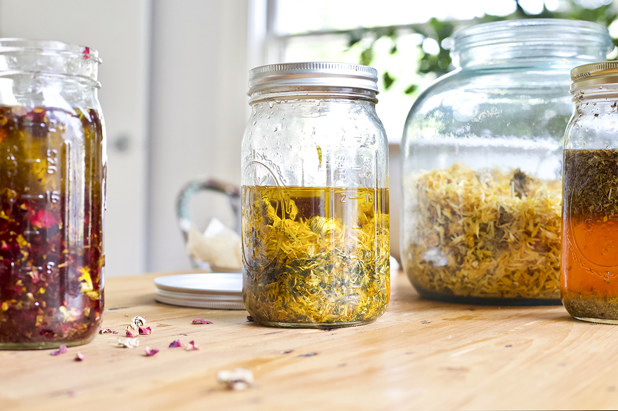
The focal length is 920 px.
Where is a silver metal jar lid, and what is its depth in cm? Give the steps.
Location: (314, 76)
Endpoints: (250, 76), (377, 76)
Apparent span = 377 - 250 = 127 px
Actual span ~ 8.4 cm
Distance from the camera = focal length * actual span / apparent span = 920 * 8.4 / 127 = 60.9 cm
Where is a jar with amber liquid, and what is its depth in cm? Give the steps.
Location: (315, 196)
Endpoints: (313, 63), (317, 326)
Apparent span = sqrt((317 - 313)**2 + (326 - 63)**2) = 263 px
Actual span ~ 17.4 cm
Distance from the camera = focal length * actual span / apparent span = 920 * 17.4 / 263 = 60.9 cm
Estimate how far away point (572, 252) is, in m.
0.635
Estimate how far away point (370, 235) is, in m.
0.615
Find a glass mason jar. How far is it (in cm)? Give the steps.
Location: (493, 162)
Endpoints: (458, 300), (530, 19)
Apparent span = sqrt((530 - 458)**2 + (300 - 19)**2) = 290 px
Actual span ~ 23.3 cm
Distance from the camera = focal length * actual span / apparent span = 920 * 23.3 / 290 = 73.9 cm
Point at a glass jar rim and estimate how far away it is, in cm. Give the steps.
Location: (532, 33)
Endpoints: (453, 36), (608, 32)
Apparent span = sqrt((608 - 453)**2 + (36 - 32)**2) = 155 px
Actual span ~ 12.6 cm
Distance from the camera = focal length * actual span / apparent span = 920 * 12.6 / 155 = 74.8 cm
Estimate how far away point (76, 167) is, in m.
0.539
